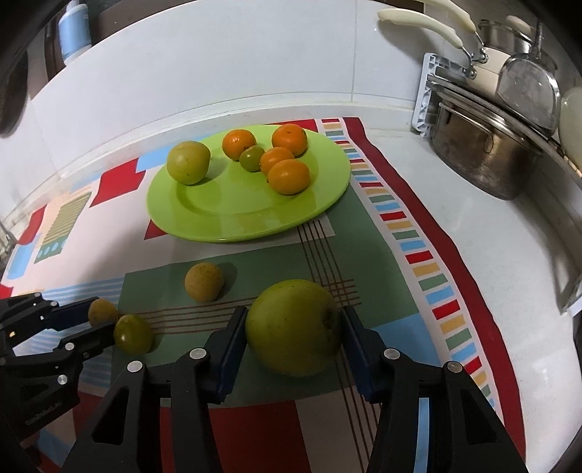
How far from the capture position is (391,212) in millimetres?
196

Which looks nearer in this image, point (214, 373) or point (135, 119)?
point (214, 373)

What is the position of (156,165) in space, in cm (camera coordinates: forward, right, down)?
(27.1, -20.5, -12.6)

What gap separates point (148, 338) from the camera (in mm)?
114

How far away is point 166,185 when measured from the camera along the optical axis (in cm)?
21.1

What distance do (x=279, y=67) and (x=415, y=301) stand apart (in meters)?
0.34

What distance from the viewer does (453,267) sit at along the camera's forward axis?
15.5cm

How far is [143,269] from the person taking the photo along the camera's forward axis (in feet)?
0.53

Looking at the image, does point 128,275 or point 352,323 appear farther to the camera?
point 128,275

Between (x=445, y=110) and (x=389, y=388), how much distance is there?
1.155 ft

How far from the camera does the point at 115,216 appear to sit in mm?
210

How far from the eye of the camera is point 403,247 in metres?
0.17

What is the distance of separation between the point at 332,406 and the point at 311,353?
4.7 centimetres

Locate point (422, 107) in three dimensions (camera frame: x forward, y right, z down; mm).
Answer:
(284, 223, -249)

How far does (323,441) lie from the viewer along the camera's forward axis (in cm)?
8.8

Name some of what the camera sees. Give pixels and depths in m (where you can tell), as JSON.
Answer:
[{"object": "steel pot", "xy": [479, 159]}, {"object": "green plate", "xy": [226, 214], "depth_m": 0.189}, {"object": "colourful mat", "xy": [429, 269], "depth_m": 0.155}, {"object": "big green apple", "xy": [292, 325], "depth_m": 0.089}, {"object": "tan fruit", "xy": [203, 282], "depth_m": 0.131}]

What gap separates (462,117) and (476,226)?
5.87 inches

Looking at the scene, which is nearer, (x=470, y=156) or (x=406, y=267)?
(x=406, y=267)
